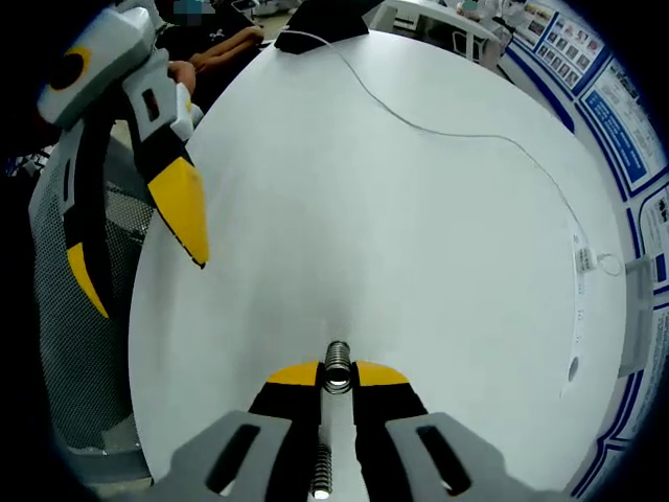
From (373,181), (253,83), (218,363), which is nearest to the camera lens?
(218,363)

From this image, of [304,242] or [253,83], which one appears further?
[253,83]

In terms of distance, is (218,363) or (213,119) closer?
(218,363)

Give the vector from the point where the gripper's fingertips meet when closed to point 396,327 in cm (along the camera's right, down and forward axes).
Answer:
(4.2, -0.7, 4.0)

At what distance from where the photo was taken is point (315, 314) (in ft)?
0.54

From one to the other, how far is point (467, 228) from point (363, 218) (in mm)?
106

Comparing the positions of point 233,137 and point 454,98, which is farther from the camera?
point 454,98

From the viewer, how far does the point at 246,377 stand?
0.490ft

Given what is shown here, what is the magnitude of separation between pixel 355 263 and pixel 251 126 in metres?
0.20

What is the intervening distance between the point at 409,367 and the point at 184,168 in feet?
0.64

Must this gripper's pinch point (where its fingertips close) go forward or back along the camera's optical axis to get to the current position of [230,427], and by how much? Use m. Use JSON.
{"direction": "back", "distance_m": 0.081}

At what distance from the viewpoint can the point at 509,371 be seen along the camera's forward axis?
157mm

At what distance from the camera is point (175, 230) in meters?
0.07

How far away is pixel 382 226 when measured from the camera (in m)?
0.18

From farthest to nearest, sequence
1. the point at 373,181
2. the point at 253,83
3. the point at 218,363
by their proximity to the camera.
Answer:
1. the point at 253,83
2. the point at 373,181
3. the point at 218,363

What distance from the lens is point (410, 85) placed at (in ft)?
0.80

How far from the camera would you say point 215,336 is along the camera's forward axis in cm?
15.5

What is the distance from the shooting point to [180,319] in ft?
0.51

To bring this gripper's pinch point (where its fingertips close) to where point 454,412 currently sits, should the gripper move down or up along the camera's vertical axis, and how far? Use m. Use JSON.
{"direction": "down", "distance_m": 0.081}

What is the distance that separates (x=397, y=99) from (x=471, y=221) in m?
0.18

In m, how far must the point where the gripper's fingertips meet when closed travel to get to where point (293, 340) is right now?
0.05

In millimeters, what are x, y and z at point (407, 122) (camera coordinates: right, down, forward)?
(82, -162, 218)

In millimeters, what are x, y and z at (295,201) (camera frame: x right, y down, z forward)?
(-37, -50, 186)

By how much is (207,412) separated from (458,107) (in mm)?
486

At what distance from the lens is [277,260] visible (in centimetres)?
17.3

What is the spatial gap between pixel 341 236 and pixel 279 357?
0.356 ft

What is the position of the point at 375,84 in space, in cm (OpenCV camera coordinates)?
(5.3, -24.7, 23.7)
